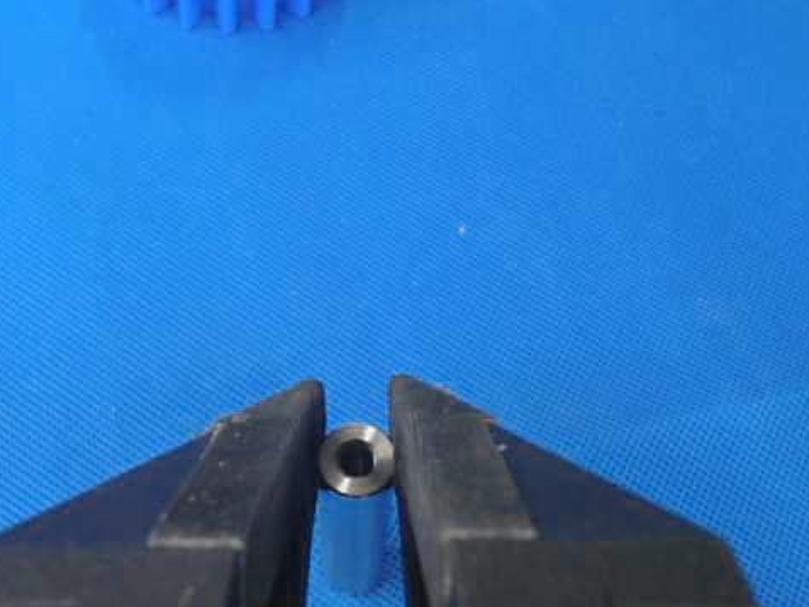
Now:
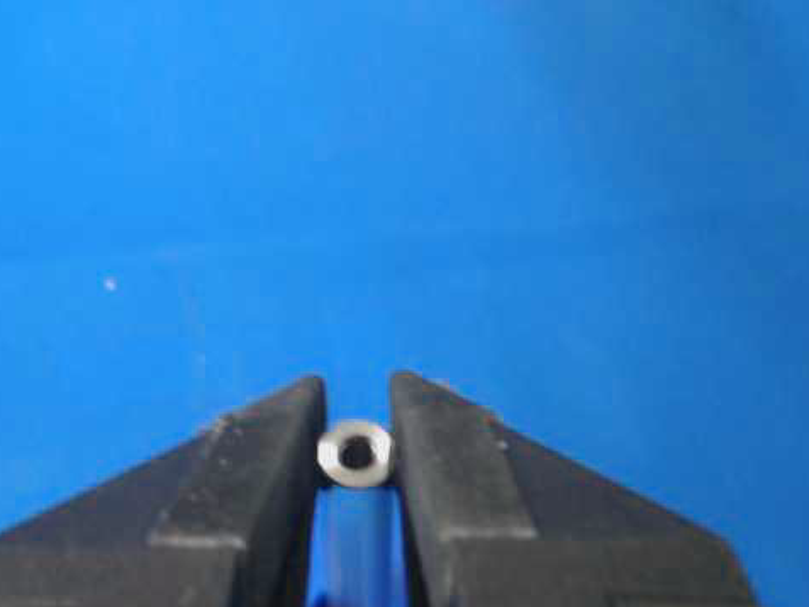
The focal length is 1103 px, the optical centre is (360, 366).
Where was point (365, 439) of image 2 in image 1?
moved
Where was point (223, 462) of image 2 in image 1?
on the gripper
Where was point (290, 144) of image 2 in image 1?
out of view
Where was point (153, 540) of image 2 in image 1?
on the gripper
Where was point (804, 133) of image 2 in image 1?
out of view
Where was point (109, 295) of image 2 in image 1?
out of view
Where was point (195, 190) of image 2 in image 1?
out of view
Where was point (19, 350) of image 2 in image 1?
out of view
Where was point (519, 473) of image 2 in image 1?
on the gripper
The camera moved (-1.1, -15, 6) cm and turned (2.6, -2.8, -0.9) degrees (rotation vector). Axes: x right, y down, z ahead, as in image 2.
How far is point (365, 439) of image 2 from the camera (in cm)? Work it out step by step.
Same point in image 1: it moved, so can't triangulate
Depth ≈ 13.7 cm
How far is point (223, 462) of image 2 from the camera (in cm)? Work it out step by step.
Same point in image 1: it moves with the camera, so can't triangulate
Depth ≈ 11.8 cm
